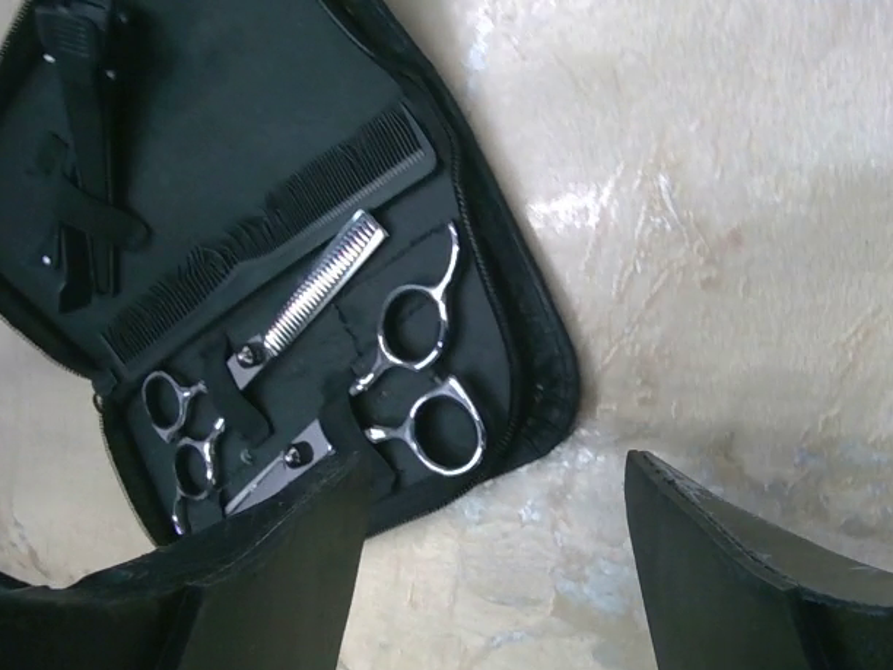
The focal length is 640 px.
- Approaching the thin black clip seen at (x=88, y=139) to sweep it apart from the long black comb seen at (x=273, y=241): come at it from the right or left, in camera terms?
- right
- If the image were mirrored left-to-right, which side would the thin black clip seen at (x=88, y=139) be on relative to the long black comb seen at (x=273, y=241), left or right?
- right
